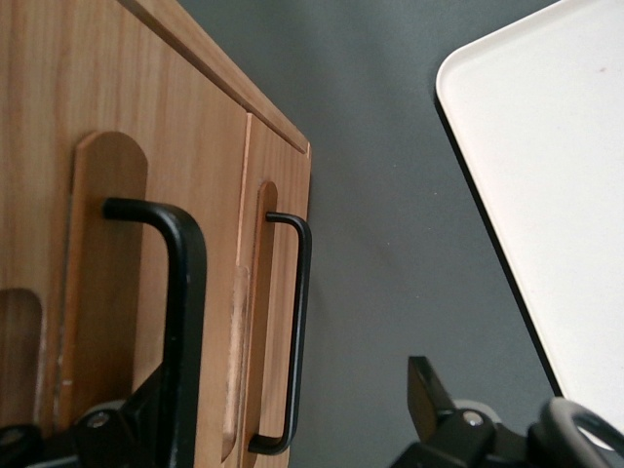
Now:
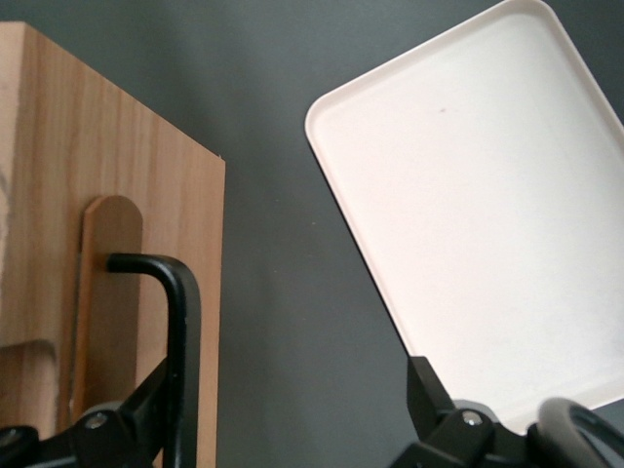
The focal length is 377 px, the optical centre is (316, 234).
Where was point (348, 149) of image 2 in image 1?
[483, 112]
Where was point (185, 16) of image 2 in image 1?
out of view
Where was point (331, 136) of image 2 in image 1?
[464, 95]
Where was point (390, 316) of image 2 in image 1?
[517, 300]
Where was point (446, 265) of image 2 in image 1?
[589, 249]
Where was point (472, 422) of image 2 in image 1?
on the gripper
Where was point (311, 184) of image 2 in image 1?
[436, 150]
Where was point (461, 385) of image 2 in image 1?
[595, 381]
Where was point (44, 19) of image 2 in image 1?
out of view
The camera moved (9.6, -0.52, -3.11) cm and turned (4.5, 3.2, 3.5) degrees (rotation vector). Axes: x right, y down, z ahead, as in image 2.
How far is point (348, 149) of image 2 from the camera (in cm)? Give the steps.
Match in image 1: (483, 112)
Lens distortion: small
Corrected for the turn = (483, 112) rotated by (-4.5, -3.2, -3.5) degrees = (449, 137)
Parallax in x = 449 - 348 = 101 px
Pixels from centre = 449 - 316 = 133 px
Depth = (focal length · move right - pixels from centre · move ahead) / parallax = (377 · 9.6 - 133 · (-3.11)) / 101 = (3619.2 - (-413.63)) / 101 = 4032.83 / 101 = 39.9 cm
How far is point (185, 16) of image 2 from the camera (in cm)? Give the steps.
Match in image 1: out of view, so can't triangulate
Depth ≈ 43.9 cm
